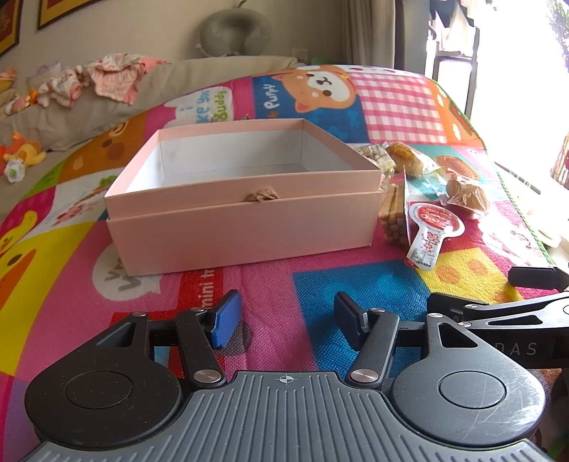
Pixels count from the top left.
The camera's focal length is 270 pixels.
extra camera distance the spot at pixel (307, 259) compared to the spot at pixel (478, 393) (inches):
6
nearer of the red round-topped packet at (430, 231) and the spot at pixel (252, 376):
spot at pixel (252, 376)
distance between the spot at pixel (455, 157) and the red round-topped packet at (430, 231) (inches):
13
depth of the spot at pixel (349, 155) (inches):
9
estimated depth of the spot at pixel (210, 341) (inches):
4
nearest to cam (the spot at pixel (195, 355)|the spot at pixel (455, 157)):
spot at pixel (195, 355)
